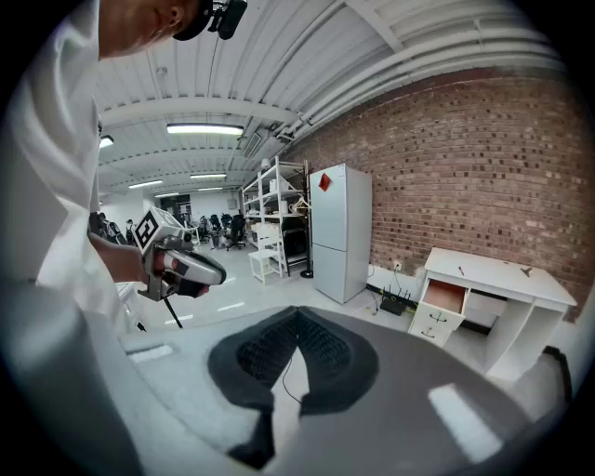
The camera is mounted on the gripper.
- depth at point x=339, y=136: 1.9 m
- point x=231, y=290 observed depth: 2.1 m
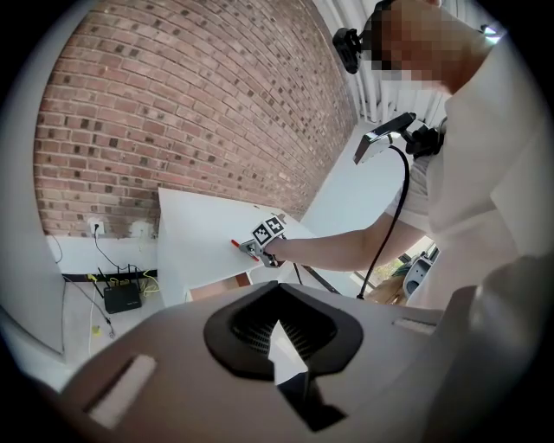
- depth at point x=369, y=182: 1.6 m
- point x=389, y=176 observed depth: 1.5 m
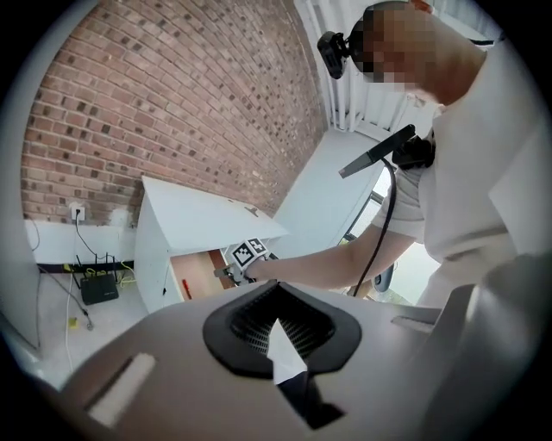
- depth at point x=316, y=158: 2.1 m
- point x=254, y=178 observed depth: 1.4 m
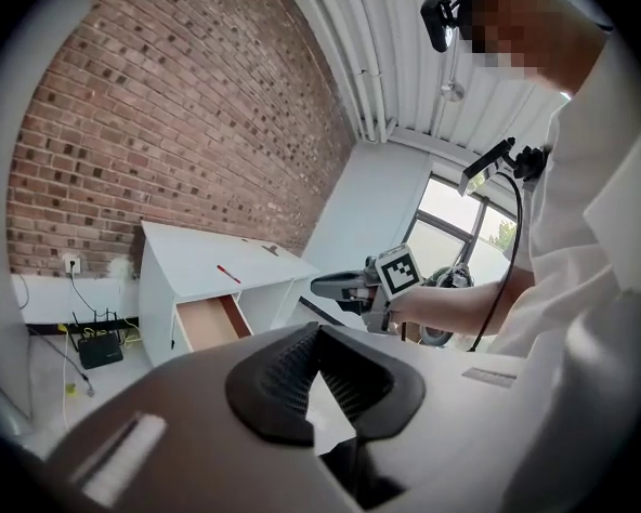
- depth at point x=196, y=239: 0.8 m
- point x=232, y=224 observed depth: 1.2 m
